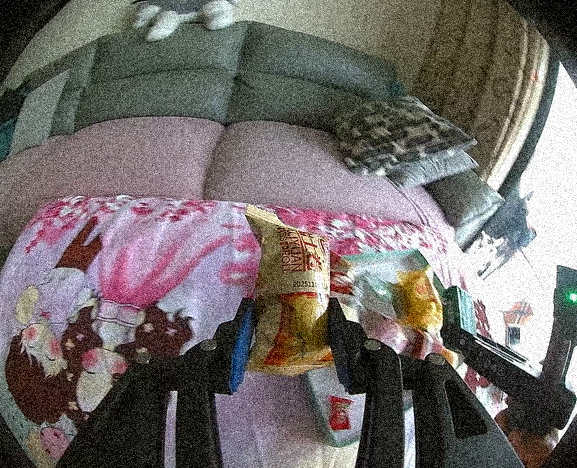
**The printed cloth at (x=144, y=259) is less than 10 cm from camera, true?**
no

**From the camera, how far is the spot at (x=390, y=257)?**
35.9 cm

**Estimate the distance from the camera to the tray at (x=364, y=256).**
33.2 cm

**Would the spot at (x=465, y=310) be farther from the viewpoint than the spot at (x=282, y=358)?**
yes

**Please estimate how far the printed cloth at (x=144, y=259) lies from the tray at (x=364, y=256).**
32.3 cm

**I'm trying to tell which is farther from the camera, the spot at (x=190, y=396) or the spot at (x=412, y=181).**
the spot at (x=412, y=181)

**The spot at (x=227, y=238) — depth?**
31.9 cm

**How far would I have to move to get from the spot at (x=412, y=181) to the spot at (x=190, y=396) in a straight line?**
72.2 cm

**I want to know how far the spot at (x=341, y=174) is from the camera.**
53.5 cm

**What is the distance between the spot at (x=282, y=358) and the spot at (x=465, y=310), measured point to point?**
20.5 cm

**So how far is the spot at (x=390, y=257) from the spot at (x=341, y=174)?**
27.4 cm

